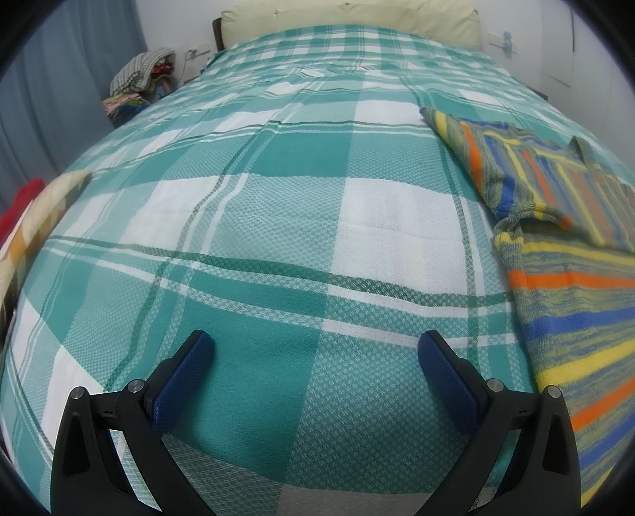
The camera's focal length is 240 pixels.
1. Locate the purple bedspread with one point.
This photo doesn't show any purple bedspread.
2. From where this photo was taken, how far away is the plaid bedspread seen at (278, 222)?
It's roughly 0.128 m from the lens.
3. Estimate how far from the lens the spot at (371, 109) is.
Around 0.221 m.
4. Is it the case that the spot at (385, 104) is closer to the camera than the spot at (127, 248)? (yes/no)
No
